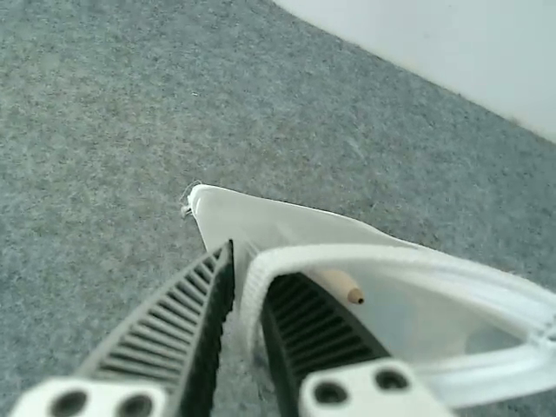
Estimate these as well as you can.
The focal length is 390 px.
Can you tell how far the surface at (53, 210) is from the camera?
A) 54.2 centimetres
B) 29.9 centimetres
B
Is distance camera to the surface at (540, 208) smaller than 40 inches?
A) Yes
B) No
A
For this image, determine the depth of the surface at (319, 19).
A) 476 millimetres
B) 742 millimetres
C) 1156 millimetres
A
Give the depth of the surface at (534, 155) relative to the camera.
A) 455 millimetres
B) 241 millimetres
A
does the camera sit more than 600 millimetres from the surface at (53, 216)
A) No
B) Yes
A
